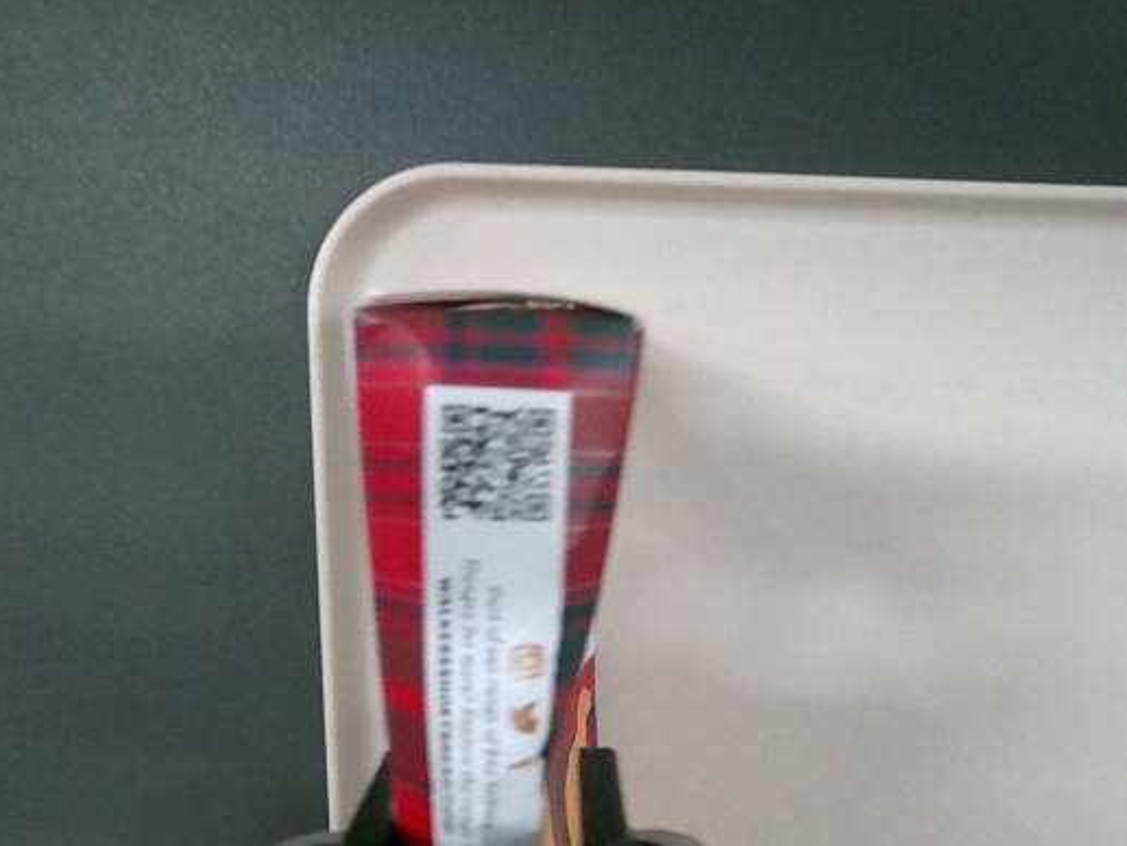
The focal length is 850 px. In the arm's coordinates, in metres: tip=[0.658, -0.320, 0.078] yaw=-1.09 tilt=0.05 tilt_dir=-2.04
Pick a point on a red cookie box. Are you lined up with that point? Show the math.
Red cookie box: at (487, 633)
Where the gripper would land: (492, 783)
Gap right in the picture ≈ 0.002 m
Gap up in the picture ≈ 0.044 m
Picture right, in the arm's axes = (cos(yaw), sin(yaw)) = (cos(-1.09), sin(-1.09)) = (0.462, -0.887)
Picture up, in the arm's axes = (-sin(yaw), cos(yaw)) = (0.887, 0.462)
Move = gap right · picture right + gap up · picture up = 0.002 · (0.462, -0.887) + 0.044 · (0.887, 0.462) = (0.040, 0.019) m
Target = tip + move = (0.658, -0.320) + (0.040, 0.019) = (0.698, -0.301) m
Length of the move = √(0.040² + 0.019²) = 0.044 m
Lined up (within 0.02 m)? 0.044 ≥ 0.02, so no
